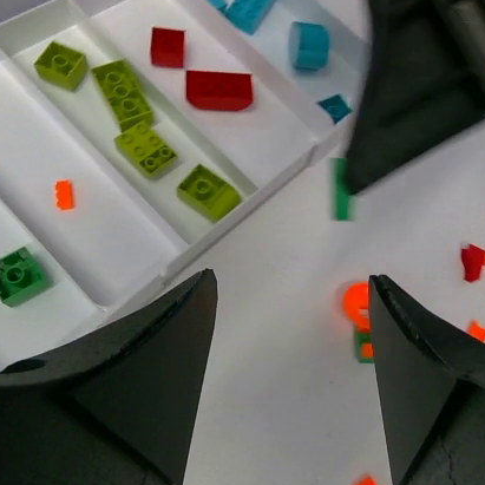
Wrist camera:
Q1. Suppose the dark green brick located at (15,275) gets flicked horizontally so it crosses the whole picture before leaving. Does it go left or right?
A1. right

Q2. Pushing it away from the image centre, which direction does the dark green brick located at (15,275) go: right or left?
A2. left

